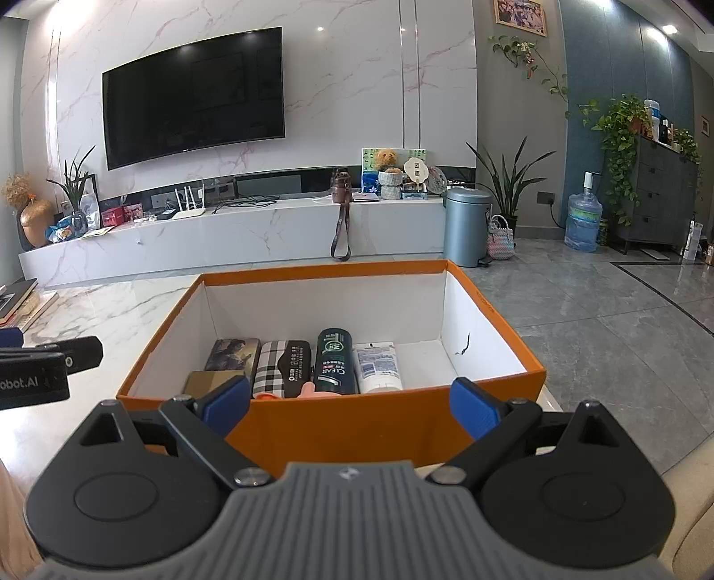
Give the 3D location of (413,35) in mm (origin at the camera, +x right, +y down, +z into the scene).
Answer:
(383, -1638, 1561)

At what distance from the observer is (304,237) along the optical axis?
6.064 feet

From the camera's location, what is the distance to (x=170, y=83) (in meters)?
1.469

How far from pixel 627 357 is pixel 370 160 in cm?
170.8

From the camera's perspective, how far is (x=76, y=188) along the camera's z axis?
5.312ft

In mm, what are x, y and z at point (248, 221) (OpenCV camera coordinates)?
(-574, -438, 1772)

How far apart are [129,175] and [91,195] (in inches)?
14.29

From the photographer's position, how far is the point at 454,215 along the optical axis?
1683 mm

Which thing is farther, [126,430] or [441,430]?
[441,430]

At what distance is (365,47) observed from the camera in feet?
5.212

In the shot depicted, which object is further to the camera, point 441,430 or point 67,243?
point 67,243

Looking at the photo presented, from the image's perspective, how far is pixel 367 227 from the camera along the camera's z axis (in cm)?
185.6

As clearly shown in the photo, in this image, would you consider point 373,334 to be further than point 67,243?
No

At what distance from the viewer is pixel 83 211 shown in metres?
1.746

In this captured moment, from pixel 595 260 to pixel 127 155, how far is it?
10.538 ft

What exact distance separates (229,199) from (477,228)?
4.862ft

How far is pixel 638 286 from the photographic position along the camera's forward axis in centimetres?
150.1

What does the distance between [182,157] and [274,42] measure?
904mm

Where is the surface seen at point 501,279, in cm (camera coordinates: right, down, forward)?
(77.3, -10.9, 160.6)

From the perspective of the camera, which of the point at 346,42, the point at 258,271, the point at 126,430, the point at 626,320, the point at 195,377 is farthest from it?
the point at 346,42

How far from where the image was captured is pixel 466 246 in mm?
1718

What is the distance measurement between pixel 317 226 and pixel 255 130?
0.685m

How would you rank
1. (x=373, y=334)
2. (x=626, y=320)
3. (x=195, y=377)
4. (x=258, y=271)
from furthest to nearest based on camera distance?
1. (x=626, y=320)
2. (x=373, y=334)
3. (x=258, y=271)
4. (x=195, y=377)
